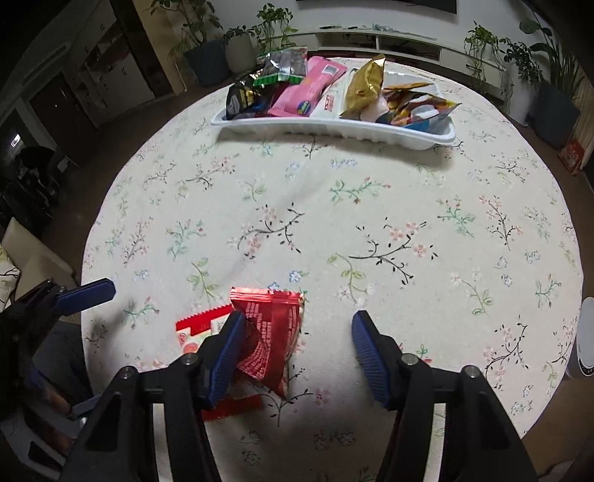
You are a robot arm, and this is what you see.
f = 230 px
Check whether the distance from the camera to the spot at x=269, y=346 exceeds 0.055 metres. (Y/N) Y
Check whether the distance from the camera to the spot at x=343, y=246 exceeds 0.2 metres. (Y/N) N
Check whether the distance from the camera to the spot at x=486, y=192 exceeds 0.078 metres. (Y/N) Y
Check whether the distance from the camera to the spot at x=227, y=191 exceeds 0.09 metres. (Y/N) Y
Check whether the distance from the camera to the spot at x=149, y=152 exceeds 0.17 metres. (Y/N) Y
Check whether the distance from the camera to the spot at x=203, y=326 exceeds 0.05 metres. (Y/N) Y
